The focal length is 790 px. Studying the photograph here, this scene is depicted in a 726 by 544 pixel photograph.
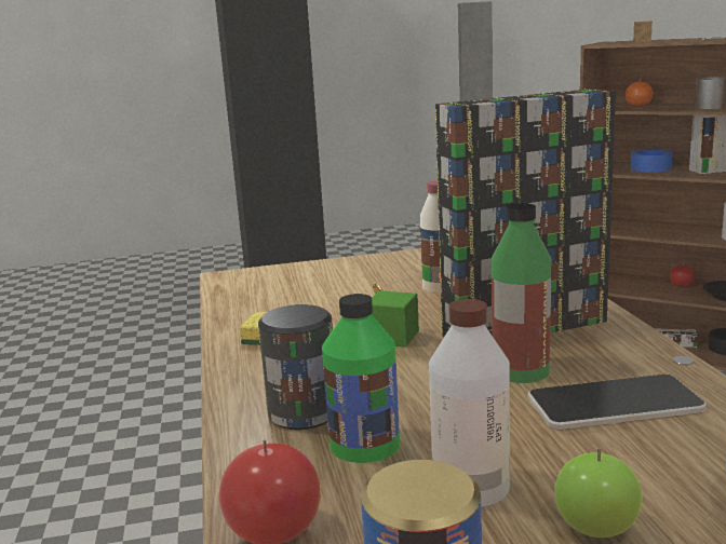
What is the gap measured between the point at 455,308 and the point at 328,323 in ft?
0.610

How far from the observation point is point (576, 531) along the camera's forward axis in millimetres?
612

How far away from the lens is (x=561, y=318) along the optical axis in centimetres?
98.8

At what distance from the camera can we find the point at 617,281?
2.501m

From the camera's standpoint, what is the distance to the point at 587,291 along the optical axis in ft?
3.249

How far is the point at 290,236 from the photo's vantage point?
272.9 centimetres

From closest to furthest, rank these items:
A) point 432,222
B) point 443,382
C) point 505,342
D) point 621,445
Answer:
point 443,382 → point 621,445 → point 505,342 → point 432,222

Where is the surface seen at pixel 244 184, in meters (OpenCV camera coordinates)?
(-0.398, -0.296, 2.645)

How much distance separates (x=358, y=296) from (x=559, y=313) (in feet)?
1.202

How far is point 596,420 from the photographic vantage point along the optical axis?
2.496 feet

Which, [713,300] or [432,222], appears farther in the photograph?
[713,300]

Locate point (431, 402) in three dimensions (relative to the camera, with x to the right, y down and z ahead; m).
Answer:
(0.056, 0.107, 0.648)

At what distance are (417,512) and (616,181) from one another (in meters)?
2.218

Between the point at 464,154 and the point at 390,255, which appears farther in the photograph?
the point at 390,255

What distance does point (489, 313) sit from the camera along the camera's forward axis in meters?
0.951

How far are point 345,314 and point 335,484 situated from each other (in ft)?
0.490

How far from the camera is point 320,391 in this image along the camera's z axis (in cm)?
78.0
